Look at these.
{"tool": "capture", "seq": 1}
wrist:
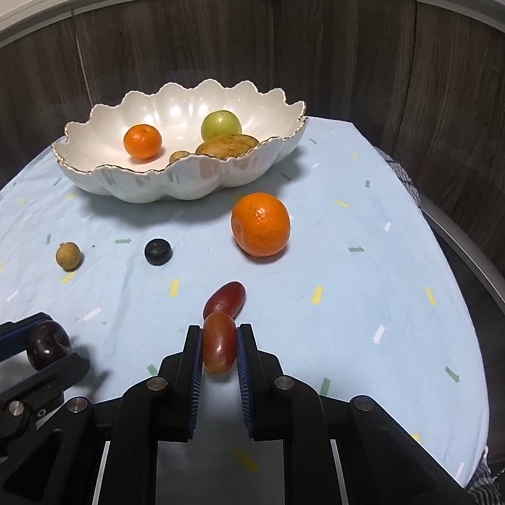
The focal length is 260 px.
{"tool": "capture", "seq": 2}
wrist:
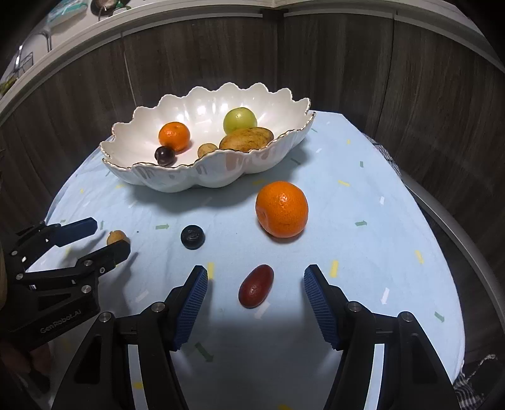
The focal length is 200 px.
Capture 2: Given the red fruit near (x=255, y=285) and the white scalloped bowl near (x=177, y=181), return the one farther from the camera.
the white scalloped bowl
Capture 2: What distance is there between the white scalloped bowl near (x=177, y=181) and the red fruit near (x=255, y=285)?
0.11 metres
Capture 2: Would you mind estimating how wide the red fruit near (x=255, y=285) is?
0.02 metres
